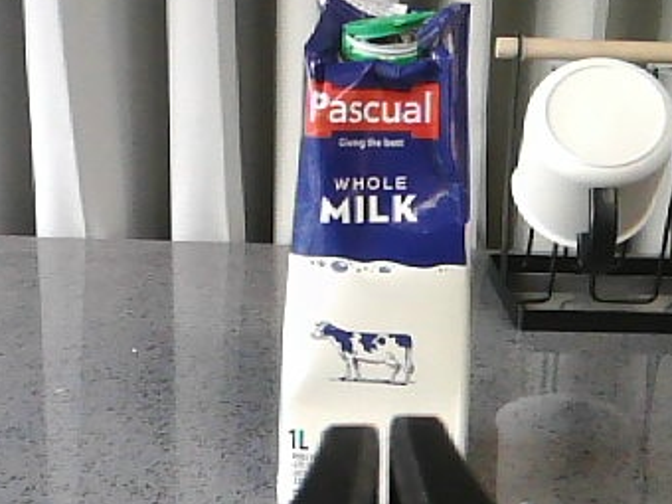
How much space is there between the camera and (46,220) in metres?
0.81

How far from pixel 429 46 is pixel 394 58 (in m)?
0.01

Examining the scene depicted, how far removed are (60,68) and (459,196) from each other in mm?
492

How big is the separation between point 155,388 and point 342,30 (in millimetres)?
237

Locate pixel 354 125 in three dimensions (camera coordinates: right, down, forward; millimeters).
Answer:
(7, -46, 351)

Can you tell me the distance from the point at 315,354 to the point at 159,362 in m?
0.20

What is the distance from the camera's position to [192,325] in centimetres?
61.1

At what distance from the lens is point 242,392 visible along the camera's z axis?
51.3 cm

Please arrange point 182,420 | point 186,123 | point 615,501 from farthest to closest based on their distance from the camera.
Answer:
1. point 186,123
2. point 182,420
3. point 615,501

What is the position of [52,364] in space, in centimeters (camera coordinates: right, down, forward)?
(-15.5, 6.2, 54.6)

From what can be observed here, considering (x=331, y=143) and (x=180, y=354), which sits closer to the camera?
(x=331, y=143)

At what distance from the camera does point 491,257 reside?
0.72m

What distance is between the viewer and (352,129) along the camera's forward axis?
0.35 metres

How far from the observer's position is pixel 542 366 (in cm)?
55.1

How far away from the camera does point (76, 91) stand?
0.77m

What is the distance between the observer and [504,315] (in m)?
0.64

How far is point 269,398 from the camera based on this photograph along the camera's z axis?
0.51 meters

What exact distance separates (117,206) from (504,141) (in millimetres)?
323

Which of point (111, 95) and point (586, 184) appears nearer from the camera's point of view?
point (586, 184)

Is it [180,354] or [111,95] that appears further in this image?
[111,95]

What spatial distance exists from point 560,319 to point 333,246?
0.967 ft

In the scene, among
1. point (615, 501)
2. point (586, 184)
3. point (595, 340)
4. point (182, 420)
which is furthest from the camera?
point (595, 340)

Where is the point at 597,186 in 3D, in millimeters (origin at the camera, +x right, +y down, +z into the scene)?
(150, -37, 547)
